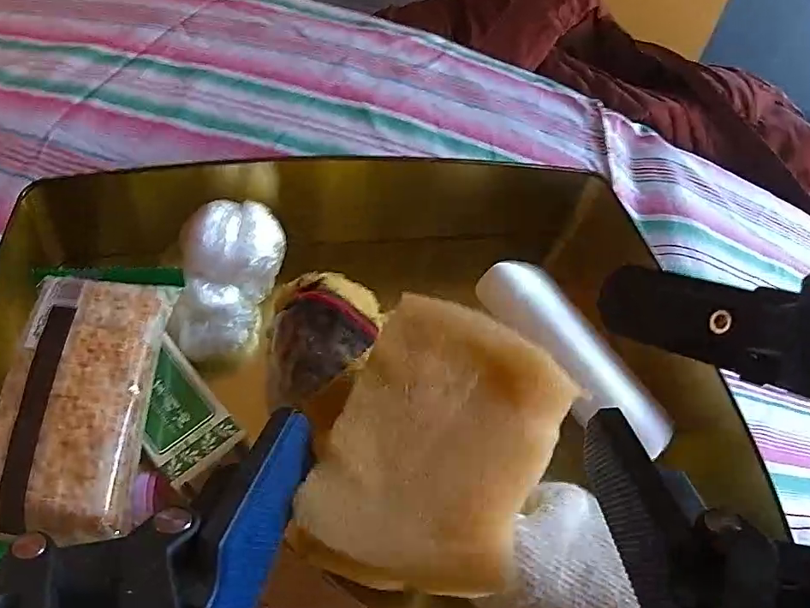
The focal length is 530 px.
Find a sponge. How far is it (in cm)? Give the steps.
Position in the image: (417, 485)
Edge pixels: (338, 419), (532, 487)
Size in pixels = √((532 - 338)² + (487 - 419)²) = 206 px
True size ≈ 4.9 cm
Distance from the camera = focal length × true size / size in pixels = 530 × 4.9 / 206 = 12.6 cm
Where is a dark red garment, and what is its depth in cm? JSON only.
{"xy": [555, 30], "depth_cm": 49.8}
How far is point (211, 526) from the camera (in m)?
0.075
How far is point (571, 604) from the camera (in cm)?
13.3
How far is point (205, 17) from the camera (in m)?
0.364
